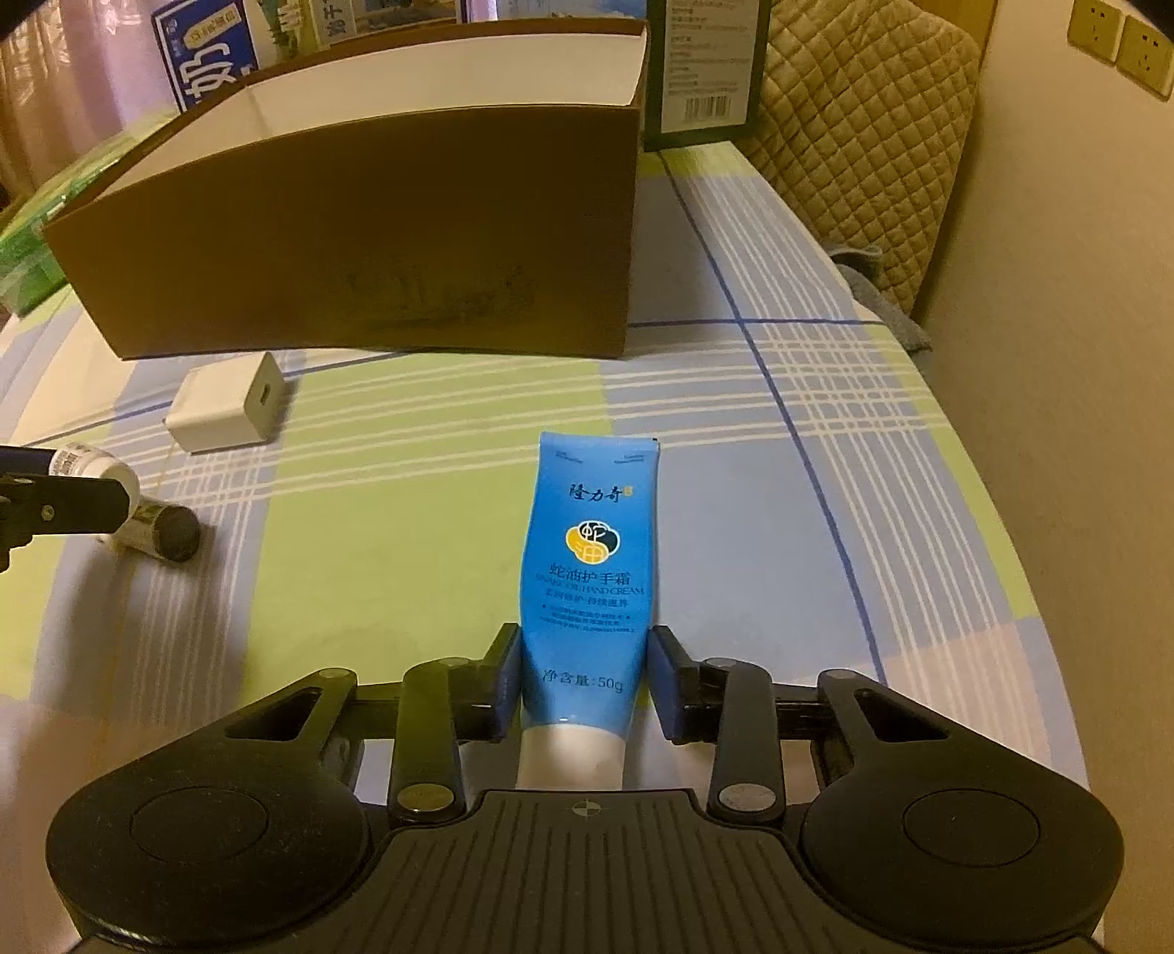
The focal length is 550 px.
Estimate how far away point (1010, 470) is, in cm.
62.7
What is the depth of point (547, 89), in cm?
31.9
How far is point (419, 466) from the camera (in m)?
0.213
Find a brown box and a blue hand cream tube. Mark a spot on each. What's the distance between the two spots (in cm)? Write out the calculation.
Brown box: pixel (417, 187), depth ≈ 17.1 cm
Blue hand cream tube: pixel (588, 561), depth ≈ 15.9 cm
Gap in the image plane ≈ 14.8 cm
Depth gap = 17.1 - 15.9 = 1.2 cm
Straight-line distance = sqrt(gap in the image plane^2 + depth gap^2) = sqrt(14.8^2 + 1.2^2) = 14.8 cm
